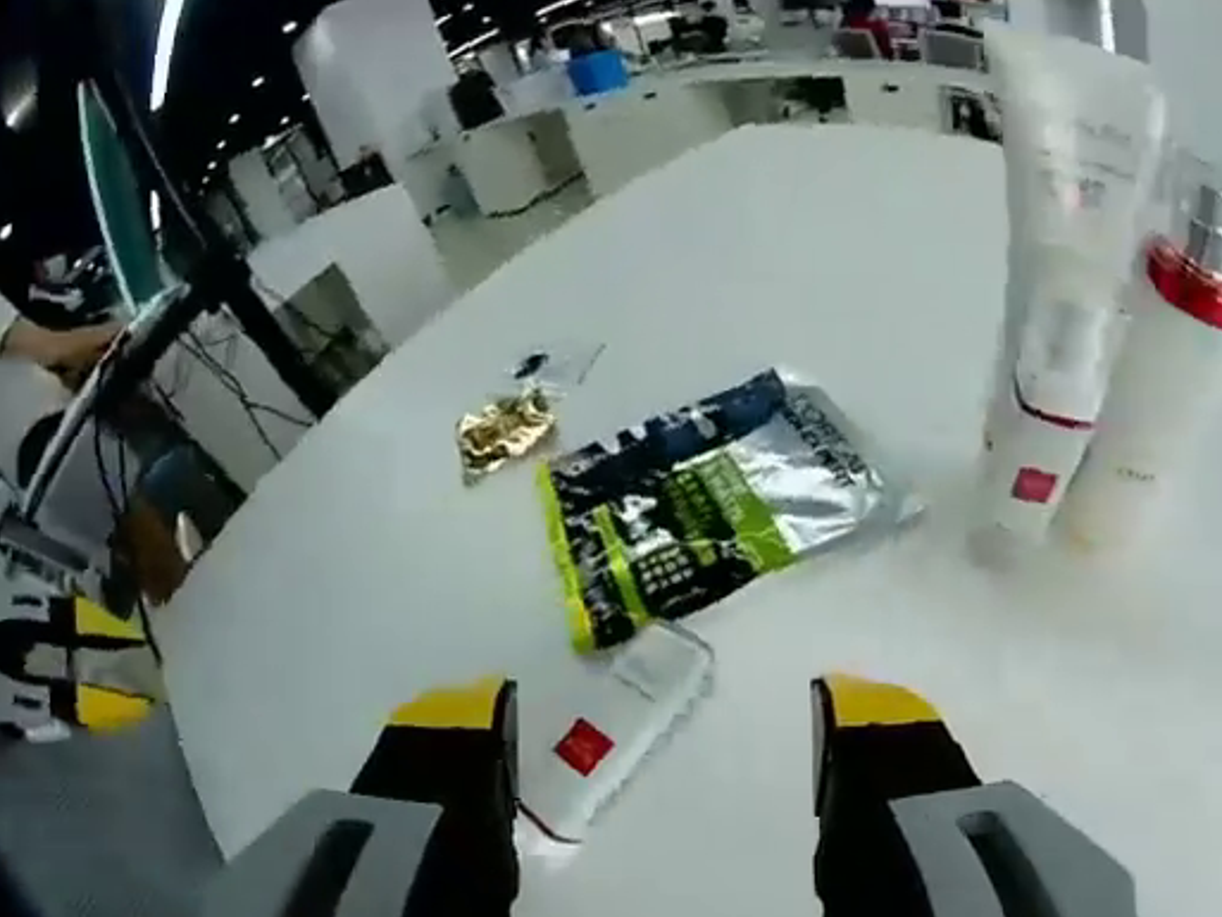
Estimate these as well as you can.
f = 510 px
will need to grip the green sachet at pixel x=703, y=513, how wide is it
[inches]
roughly 6 inches
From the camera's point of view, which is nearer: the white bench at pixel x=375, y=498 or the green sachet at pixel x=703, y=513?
The green sachet is closest.
